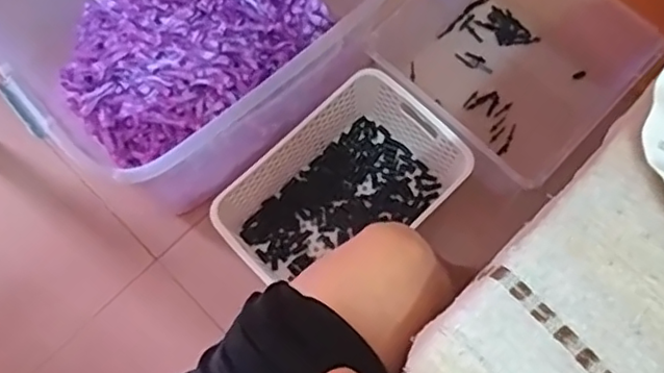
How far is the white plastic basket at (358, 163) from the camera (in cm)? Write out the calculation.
Edges: (251, 270), (430, 111)
Physical size ≈ 33.0 cm
Apparent size = sqrt((430 - 251)^2 + (270 - 111)^2) = 239 px
Focal length ≈ 640 px
Depth = focal length * physical size / apparent size = 640 * 33.0 / 239 = 88.4 cm
